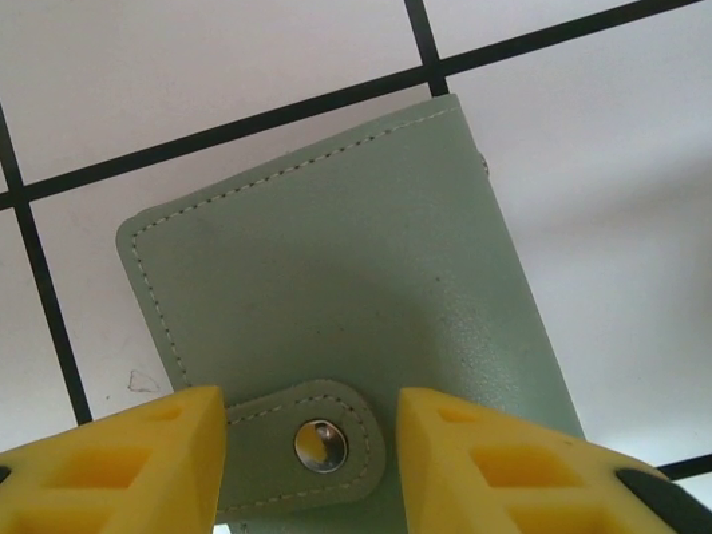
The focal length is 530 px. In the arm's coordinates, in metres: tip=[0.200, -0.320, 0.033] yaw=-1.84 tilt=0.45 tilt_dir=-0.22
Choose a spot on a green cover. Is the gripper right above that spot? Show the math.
Green cover: pixel (353, 261)
Where the gripper would land: (310, 408)
Error right in the picture ~ 0.008 m
Error up in the picture ~ 0.026 m
Picture right, in the arm's axes = (cos(yaw), sin(yaw)) = (cos(-1.84), sin(-1.84)) = (-0.266, -0.964)
Picture up, in the arm's axes = (-sin(yaw), cos(yaw)) = (0.964, -0.266)
Move = error right * picture right + error up * picture up = 0.008 * (-0.266, -0.964) + 0.026 * (0.964, -0.266) = (0.023, -0.015) m
Target = tip + move = (0.200, -0.320) + (0.023, -0.015) = (0.223, -0.335) m
Distance to move = sqrt(0.023**2 + (-0.015)**2) = 0.027 m
Lined up (within 0.02 m)? 0.027 >= 0.02, so no
